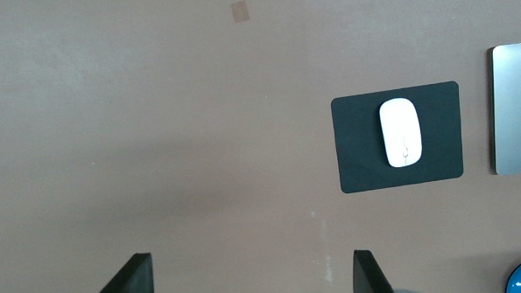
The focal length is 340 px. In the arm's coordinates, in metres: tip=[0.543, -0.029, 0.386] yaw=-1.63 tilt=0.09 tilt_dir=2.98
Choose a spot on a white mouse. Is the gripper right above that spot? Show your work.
White mouse: pixel (398, 115)
Spot straight below the gripper: (271, 124)
Offset right in the picture ≈ 0.199 m
Offset up in the picture ≈ 0.015 m
Picture right, in the arm's axes = (cos(yaw), sin(yaw)) = (cos(-1.63), sin(-1.63)) = (-0.059, -0.998)
Picture up, in the arm's axes = (-sin(yaw), cos(yaw)) = (0.998, -0.059)
Move = offset right * picture right + offset up * picture up = 0.199 * (-0.059, -0.998) + 0.015 * (0.998, -0.059) = (0.003, -0.199) m
Goal = tip + move = (0.543, -0.029) + (0.003, -0.199) = (0.546, -0.228) m
Length of the move = sqrt(0.003^2 + (-0.199)^2) = 0.199 m
Lined up (within 0.02 m)? 0.199 >= 0.02, so no
